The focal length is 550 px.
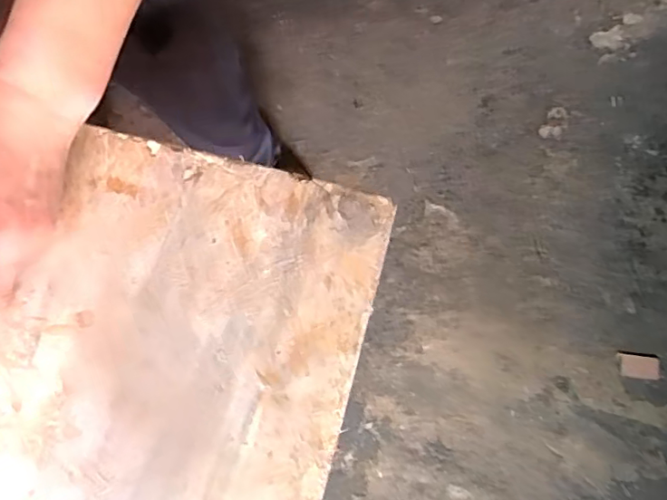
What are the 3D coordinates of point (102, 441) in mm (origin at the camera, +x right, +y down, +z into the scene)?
(-148, 123, 358)

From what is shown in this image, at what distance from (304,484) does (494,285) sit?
2.855ft

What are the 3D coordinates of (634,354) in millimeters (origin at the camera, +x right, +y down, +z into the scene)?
(594, 207, 1088)

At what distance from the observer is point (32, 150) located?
1.052 feet

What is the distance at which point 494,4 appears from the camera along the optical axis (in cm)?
124.6

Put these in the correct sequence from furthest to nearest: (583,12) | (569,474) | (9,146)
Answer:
1. (583,12)
2. (569,474)
3. (9,146)

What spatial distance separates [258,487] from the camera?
349 millimetres

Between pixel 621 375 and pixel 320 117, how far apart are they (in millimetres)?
811

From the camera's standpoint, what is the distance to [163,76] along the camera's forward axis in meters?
0.598

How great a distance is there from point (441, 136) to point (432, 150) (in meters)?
0.040

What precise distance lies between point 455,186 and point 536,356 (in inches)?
15.11

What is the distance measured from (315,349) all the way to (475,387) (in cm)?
82.8

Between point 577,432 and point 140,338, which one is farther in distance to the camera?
point 577,432

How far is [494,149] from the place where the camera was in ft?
3.852

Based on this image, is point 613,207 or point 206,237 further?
point 613,207

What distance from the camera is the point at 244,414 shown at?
35.5cm

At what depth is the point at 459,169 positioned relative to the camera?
1.175m

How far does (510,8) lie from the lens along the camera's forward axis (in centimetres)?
123.8

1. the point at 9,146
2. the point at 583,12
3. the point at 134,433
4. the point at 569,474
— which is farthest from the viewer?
the point at 583,12

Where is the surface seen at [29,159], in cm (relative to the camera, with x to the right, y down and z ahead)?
(-17.6, -5.2, 32.2)

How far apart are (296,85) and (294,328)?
952 mm

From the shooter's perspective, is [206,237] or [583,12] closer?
[206,237]

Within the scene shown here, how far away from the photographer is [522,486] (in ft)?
3.493
